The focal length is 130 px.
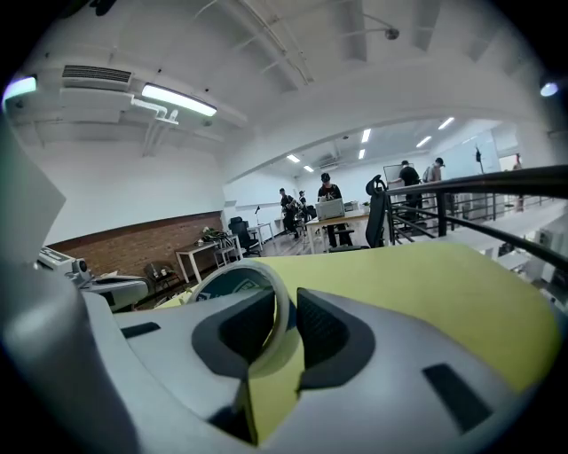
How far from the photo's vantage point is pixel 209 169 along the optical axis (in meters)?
3.122

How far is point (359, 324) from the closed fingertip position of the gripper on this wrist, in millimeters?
70

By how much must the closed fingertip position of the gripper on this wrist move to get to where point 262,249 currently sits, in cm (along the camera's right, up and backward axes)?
(-65.2, -69.3, -382.4)

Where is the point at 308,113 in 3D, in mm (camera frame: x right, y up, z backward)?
(447, 2077, -2047)

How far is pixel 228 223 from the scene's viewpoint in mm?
3427

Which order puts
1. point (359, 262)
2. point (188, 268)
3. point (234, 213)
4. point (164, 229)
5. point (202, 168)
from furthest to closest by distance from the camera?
point (234, 213), point (202, 168), point (188, 268), point (164, 229), point (359, 262)

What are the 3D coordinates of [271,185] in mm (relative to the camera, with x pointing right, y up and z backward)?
(-564, 1666, -5587)

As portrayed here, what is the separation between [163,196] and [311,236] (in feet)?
9.599

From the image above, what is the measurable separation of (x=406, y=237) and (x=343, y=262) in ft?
4.711

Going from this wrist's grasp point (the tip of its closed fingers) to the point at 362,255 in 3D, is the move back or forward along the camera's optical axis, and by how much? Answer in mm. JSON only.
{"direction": "forward", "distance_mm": 419}

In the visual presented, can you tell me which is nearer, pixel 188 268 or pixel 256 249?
pixel 188 268

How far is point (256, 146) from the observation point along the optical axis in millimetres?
2694

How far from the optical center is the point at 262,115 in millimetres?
2458

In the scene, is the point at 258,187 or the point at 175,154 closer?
the point at 175,154

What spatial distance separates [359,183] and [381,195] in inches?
208.48

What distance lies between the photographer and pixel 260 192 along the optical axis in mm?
4934

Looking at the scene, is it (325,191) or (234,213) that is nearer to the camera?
(325,191)

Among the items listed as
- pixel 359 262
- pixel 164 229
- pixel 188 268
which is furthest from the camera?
pixel 188 268

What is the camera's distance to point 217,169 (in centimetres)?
334.2

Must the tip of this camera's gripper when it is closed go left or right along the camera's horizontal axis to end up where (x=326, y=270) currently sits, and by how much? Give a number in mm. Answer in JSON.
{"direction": "right", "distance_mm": 168}

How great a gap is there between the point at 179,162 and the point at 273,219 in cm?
379.4

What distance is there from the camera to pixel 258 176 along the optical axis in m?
4.977

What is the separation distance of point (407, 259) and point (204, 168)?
3926mm

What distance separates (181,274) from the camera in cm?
231.8

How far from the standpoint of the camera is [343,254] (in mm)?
589

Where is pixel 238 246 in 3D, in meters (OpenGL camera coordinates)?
(-1.031, -0.481, -2.895)

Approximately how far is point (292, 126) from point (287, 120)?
7.32 inches
